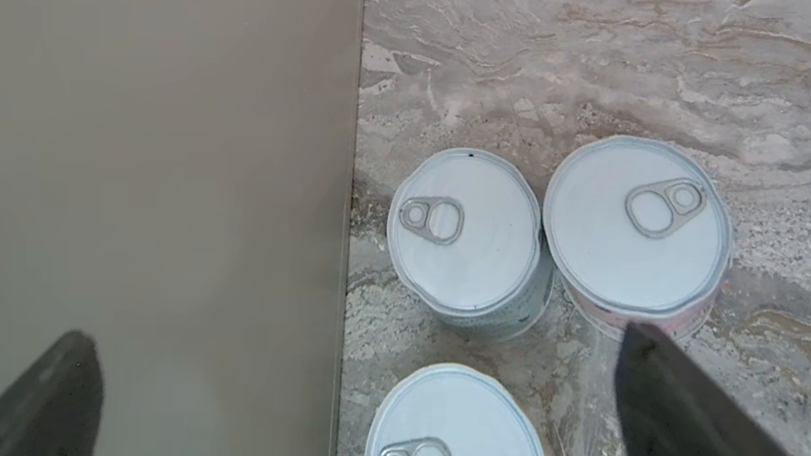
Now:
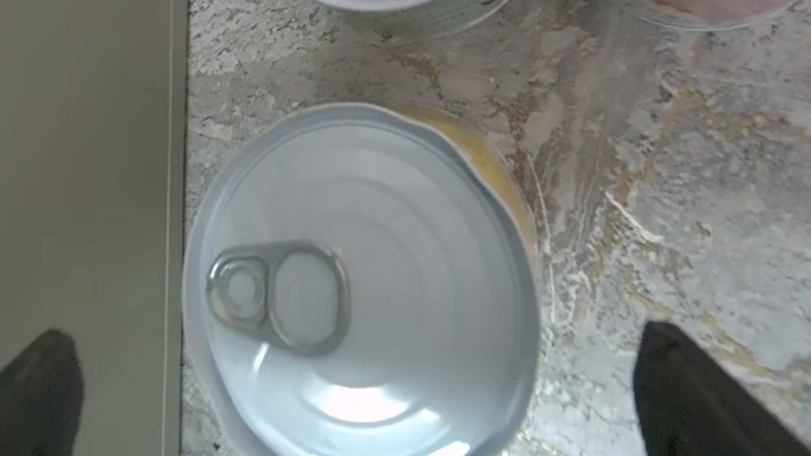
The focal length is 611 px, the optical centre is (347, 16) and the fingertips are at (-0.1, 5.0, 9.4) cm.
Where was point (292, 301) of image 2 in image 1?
out of view
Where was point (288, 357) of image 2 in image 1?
out of view
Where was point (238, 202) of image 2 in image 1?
[394, 416]
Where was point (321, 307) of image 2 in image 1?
out of view
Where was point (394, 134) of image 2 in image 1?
[477, 383]
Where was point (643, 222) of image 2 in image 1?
out of view
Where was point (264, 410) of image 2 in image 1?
out of view
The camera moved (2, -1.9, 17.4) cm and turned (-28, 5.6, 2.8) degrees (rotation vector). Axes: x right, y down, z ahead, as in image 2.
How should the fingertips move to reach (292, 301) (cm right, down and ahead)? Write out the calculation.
Match in image 1: out of view, so can't triangulate
Depth: about 12.7 cm
Right of the camera: about -1.1 cm
Down from the camera: about 5.5 cm
From the fingertips = (right, down, depth) - fingertips = (-1.1, 5.5, 12.7) - (-0.1, 5.0, 9.4) = (-1.0, 0.5, 3.3) cm
Would the fingertips close on that exact spot? no
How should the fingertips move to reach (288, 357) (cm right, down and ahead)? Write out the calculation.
Match in image 1: out of view, so can't triangulate
Depth: about 12.6 cm
Right of the camera: about -1.2 cm
Down from the camera: about 6.6 cm
From the fingertips = (right, down, depth) - fingertips = (-1.2, 6.6, 12.6) - (-0.1, 5.0, 9.4) = (-1.1, 1.6, 3.2) cm
Would the fingertips close on that exact spot? no
